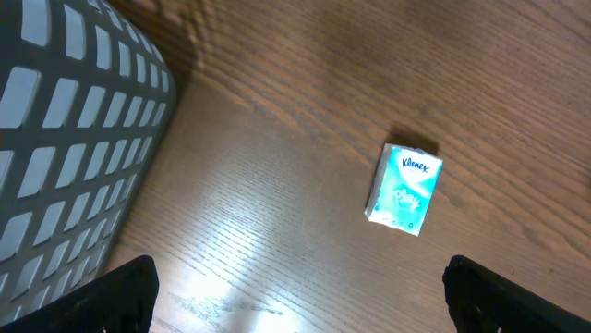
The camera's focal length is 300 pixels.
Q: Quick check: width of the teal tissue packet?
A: 2.2 inches
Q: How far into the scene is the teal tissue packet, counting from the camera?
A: 10.8 inches
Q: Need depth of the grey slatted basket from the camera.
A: 6.0 inches
